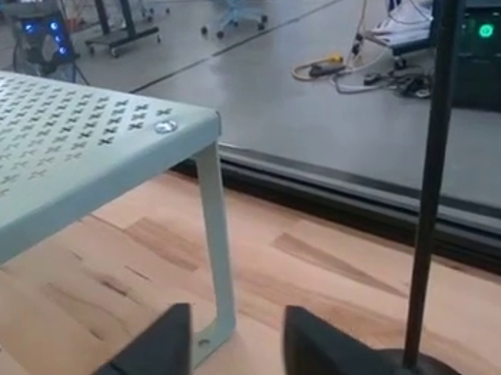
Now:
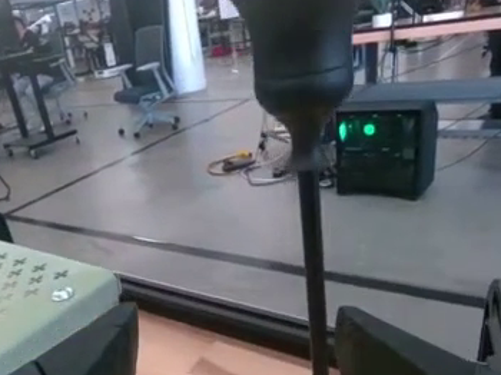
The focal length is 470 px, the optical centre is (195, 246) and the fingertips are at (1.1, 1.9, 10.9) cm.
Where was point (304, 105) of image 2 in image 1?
out of view
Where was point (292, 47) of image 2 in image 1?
out of view
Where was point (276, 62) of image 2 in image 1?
out of view
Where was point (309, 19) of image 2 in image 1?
out of view
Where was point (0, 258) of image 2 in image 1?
[103, 100]
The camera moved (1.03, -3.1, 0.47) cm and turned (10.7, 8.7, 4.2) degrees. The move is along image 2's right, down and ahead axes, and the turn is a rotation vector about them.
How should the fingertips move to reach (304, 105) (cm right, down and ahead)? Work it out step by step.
Same point in image 1: out of view, so can't triangulate
Estimated depth ~ 11.5 cm
Right of the camera = (x - centre x) * depth / focal length = (304 - 195) * 11.5 / 470 = 2.7 cm
Down from the camera = (y - centre y) * depth / focal length = (105 - 246) * 11.5 / 470 = -3.5 cm
Offset = (right, down, depth) - fingertips = (2.7, -3.5, 11.5) - (1.1, 1.9, 10.9) = (1.6, -5.4, 0.6) cm
Would closing now pinch that exact spot? no
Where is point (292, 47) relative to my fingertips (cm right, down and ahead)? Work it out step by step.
Same point in image 1: out of view, so can't triangulate
Estimated depth ~ 10.9 cm
Right of the camera = (x - centre x) * depth / focal length = (292 - 195) * 10.9 / 470 = 2.2 cm
Down from the camera = (y - centre y) * depth / focal length = (47 - 246) * 10.9 / 470 = -4.6 cm
Offset = (right, down, depth) - fingertips = (2.2, -4.6, 10.9) - (1.1, 1.9, 10.9) = (1.1, -6.5, 0.0) cm
Would closing now pinch that exact spot? no
